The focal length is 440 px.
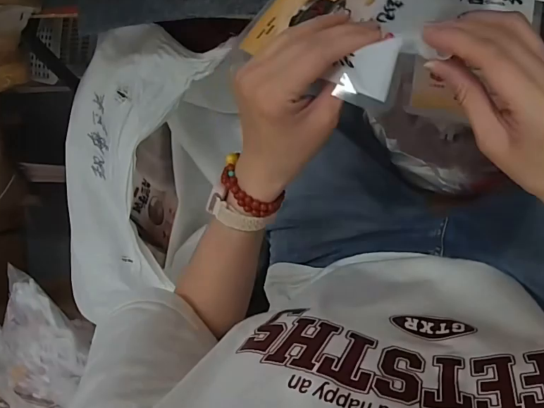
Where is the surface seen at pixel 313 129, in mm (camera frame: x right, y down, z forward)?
(26, -48, 274)

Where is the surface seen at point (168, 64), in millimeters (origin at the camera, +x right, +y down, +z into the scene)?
(-127, -155, 481)

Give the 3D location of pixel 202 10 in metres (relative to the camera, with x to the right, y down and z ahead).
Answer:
(-0.077, -0.184, 0.396)

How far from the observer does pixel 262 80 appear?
259 millimetres

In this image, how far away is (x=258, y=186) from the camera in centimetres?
31.1

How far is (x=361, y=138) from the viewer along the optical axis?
20.95 inches

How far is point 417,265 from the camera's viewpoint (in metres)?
0.374

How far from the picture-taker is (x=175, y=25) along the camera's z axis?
1.210 meters

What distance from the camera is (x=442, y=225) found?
48.9 cm

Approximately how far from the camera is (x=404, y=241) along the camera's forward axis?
47.1 cm

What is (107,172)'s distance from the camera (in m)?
0.544

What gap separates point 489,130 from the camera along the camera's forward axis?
0.215 meters
